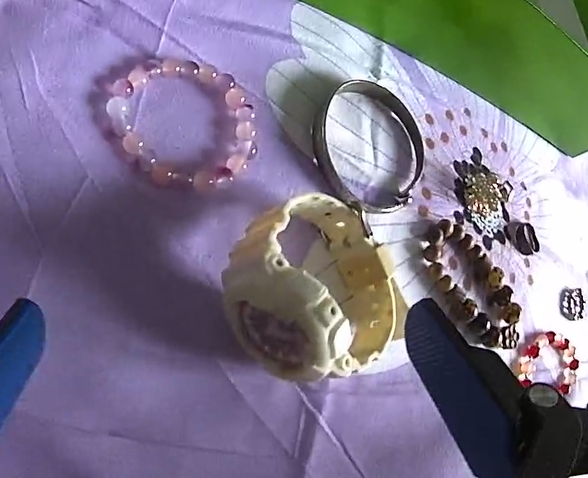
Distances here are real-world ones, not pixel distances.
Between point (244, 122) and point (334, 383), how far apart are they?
0.109 m

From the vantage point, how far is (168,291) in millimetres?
147

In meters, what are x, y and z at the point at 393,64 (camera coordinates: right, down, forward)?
(0.055, -0.089, 0.218)

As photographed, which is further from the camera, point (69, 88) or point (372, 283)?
point (372, 283)

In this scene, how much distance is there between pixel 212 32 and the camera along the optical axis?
0.174m

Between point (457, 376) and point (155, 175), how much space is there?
0.118 metres

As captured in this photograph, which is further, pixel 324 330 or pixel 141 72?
pixel 141 72

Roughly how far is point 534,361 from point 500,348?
36mm

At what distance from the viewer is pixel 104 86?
5.84 inches

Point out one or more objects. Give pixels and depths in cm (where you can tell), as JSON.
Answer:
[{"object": "pink bead bracelet", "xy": [178, 124]}, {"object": "cream watch", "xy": [307, 295], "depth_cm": 12.6}, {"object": "silver bangle", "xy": [370, 144]}, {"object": "brown bead bracelet", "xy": [474, 285]}, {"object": "brooch", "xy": [484, 193], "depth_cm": 22.7}, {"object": "open green box", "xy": [432, 5], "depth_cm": 18.6}]

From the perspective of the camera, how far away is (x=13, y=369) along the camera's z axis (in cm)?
8.4

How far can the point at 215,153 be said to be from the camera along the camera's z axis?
16.4 centimetres

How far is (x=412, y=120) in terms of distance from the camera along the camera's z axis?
20.7 centimetres

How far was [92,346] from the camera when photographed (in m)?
0.132

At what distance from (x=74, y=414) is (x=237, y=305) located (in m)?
0.066

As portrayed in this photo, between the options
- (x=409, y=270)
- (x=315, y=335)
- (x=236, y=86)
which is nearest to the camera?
(x=315, y=335)

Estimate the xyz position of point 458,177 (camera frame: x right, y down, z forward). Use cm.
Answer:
(8.8, -3.0, 22.3)

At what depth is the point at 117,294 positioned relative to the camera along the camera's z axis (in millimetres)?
139
